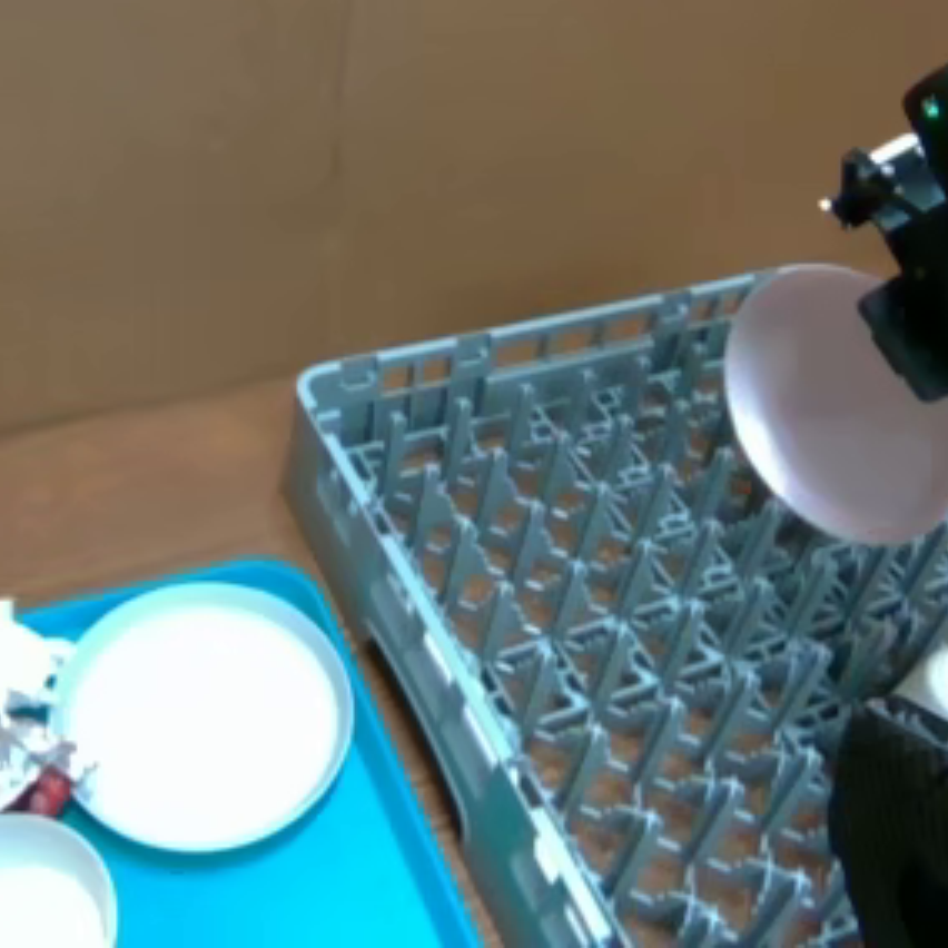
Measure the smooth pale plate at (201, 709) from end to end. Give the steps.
Actual span ~ 18.4 cm
Endpoints: (55, 717), (352, 717)
Apparent span = 352 - 55 = 297 px
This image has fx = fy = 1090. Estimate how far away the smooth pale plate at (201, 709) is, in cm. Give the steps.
Distance = focal length * actual span / apparent span = 1090 * 18.4 / 297 = 67.5 cm
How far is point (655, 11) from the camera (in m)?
0.85
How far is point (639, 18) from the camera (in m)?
0.85
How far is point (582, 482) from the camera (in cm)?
84.3
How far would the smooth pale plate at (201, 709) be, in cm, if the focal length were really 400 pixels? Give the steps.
Distance = focal length * actual span / apparent span = 400 * 18.4 / 297 = 24.8 cm
